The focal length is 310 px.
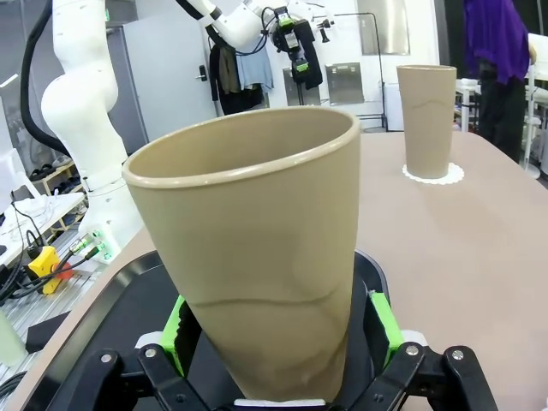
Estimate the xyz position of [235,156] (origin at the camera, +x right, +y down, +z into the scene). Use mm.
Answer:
(-21, -28, 149)

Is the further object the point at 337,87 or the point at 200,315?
the point at 337,87

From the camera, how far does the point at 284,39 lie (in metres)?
0.560

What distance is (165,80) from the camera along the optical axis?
137.89 inches

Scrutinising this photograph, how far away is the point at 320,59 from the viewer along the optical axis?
129.58 inches

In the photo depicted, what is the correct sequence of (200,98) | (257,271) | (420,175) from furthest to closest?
(200,98) > (420,175) > (257,271)

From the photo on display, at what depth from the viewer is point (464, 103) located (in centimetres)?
212.8

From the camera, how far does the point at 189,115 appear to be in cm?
370.9

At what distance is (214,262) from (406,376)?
0.218 feet

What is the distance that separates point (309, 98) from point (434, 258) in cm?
357.0

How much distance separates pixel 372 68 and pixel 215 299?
376.2 centimetres

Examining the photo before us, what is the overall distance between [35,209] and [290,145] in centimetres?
102.6

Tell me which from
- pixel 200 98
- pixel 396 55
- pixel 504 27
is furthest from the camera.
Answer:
pixel 200 98

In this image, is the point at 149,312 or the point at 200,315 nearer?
the point at 200,315

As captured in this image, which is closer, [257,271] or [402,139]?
[257,271]

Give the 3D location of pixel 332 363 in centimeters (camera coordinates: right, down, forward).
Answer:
(2.3, 6.6, 12.6)

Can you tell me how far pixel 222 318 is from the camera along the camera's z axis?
10.3cm

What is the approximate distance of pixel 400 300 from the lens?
230mm

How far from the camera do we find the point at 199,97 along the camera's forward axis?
3577 mm

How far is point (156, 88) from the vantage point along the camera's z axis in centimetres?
356.8

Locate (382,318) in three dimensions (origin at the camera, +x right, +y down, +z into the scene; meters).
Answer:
(0.040, 0.041, 0.112)

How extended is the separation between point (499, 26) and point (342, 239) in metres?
1.878

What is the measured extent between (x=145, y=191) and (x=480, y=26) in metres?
2.091
